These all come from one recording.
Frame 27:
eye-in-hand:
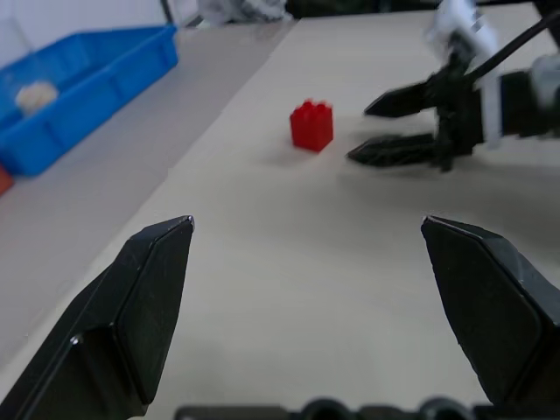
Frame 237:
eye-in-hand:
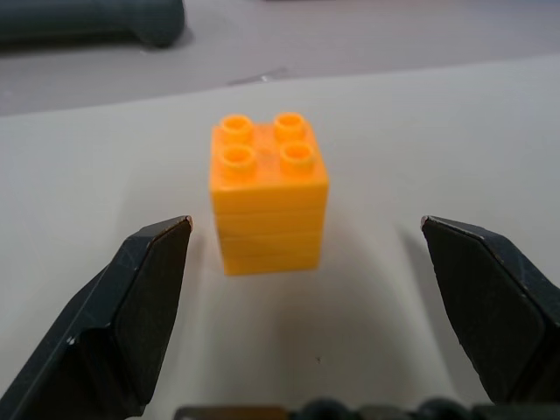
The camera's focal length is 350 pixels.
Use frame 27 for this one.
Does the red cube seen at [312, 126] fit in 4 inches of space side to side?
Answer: yes
